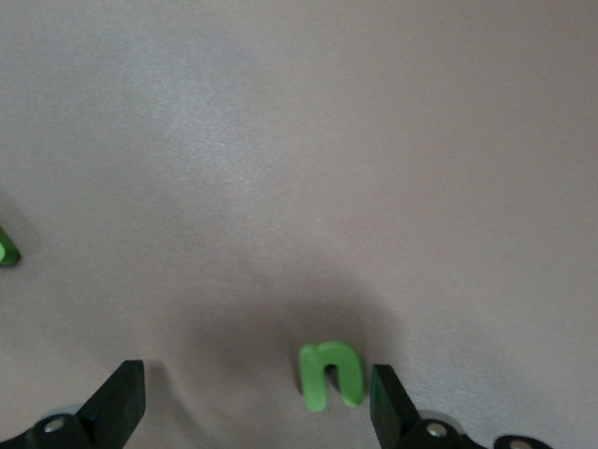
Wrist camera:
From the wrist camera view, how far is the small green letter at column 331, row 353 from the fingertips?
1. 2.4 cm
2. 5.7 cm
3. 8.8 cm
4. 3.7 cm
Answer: 4
